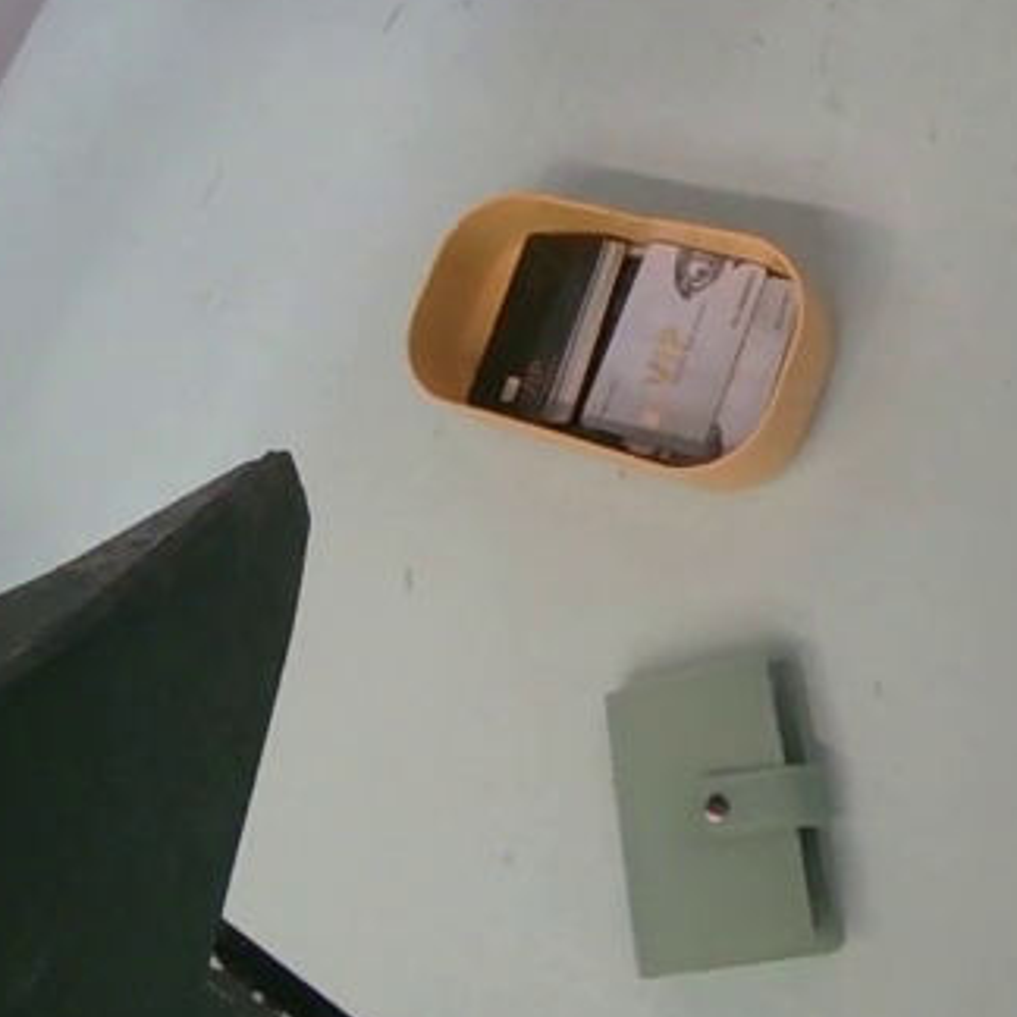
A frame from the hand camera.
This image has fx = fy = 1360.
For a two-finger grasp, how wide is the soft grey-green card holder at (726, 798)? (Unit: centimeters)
About 8cm, judging by the image.
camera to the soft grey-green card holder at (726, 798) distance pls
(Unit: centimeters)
Estimated at 49cm.
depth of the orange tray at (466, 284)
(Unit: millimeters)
It's about 627mm away.
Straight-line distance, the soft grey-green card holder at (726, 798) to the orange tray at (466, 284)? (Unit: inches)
Straight line: 10in.
